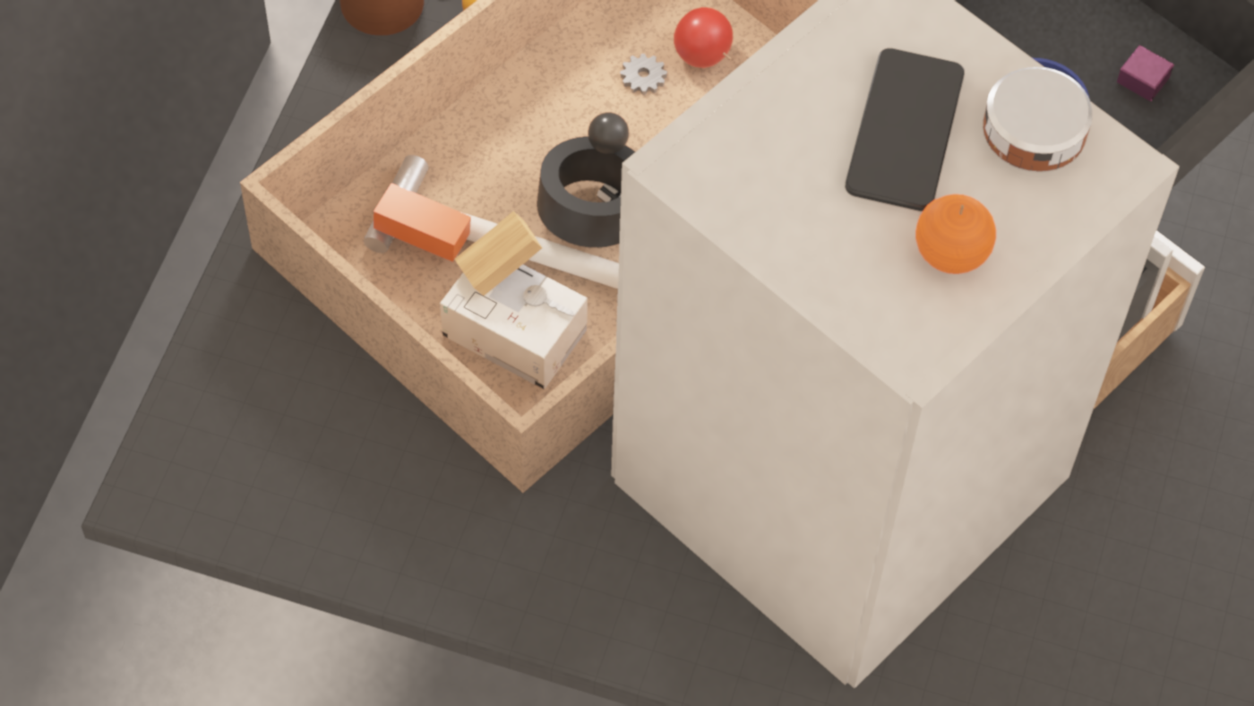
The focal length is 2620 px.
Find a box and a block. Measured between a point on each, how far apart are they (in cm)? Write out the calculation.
Box: at (516, 324), depth ≈ 258.5 cm
Block: at (422, 222), depth ≈ 265.2 cm
Gap across the image ≈ 14.3 cm
Depth gap = 265.2 - 258.5 = 6.7 cm
Distance = sqrt(gap across the image^2 + depth gap^2) = sqrt(14.3^2 + 6.7^2) = 15.8 cm
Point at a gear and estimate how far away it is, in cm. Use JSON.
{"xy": [643, 81], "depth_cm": 280.8}
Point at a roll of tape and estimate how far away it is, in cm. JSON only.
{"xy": [574, 210], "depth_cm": 263.1}
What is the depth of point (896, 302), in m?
2.05
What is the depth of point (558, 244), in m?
2.68
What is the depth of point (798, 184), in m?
2.11
